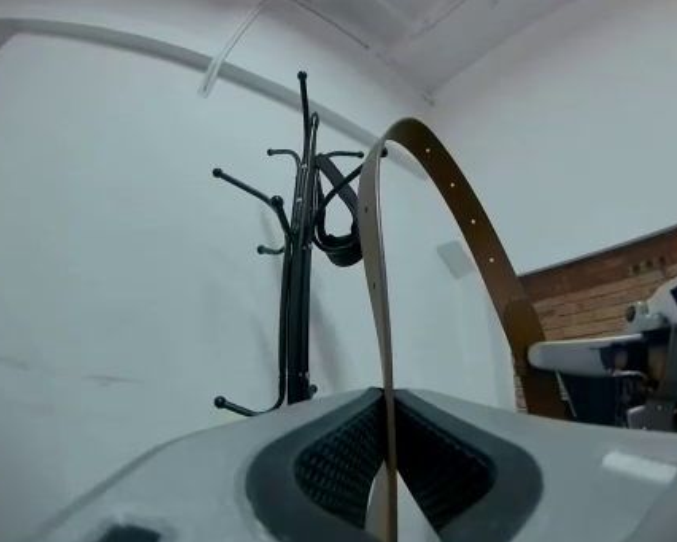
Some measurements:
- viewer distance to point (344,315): 0.831m.
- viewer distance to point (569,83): 0.804m.
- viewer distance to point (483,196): 1.214m.
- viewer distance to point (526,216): 1.003m.
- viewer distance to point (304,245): 0.480m.
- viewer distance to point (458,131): 1.430m.
